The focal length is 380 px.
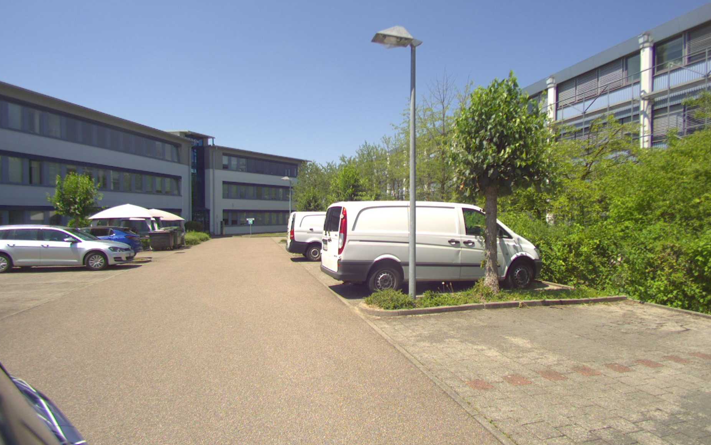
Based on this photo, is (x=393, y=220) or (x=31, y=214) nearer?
(x=393, y=220)

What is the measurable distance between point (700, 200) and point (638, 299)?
227cm

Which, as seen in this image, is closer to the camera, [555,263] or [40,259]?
[555,263]

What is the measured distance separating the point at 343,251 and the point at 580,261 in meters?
5.39

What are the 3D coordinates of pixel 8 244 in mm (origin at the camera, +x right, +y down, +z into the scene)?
(-10878, 671, 11844)

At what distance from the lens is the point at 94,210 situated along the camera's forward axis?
49.5ft

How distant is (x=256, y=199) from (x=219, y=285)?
3991 cm

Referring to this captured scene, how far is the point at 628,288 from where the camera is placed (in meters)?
7.29

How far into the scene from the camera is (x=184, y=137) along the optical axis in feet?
132

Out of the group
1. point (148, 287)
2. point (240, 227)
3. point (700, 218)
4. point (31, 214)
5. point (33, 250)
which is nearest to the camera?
point (700, 218)

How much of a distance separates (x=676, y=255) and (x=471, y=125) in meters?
4.13

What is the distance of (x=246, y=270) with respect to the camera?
484 inches

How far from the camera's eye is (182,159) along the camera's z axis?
127 ft

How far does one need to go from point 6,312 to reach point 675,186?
533 inches

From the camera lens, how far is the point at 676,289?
6606 millimetres

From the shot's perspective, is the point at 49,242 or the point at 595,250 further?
the point at 49,242

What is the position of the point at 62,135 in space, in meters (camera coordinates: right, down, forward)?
(-20.39, -5.88, 26.24)

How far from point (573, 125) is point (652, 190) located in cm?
339

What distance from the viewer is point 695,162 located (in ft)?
24.2

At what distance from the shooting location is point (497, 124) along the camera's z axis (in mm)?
6267

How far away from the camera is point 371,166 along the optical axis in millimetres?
36203

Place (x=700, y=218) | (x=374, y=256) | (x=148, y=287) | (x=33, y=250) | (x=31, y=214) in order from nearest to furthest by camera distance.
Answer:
(x=374, y=256)
(x=700, y=218)
(x=148, y=287)
(x=33, y=250)
(x=31, y=214)

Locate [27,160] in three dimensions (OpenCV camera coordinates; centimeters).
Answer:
(-2074, -382, 2387)
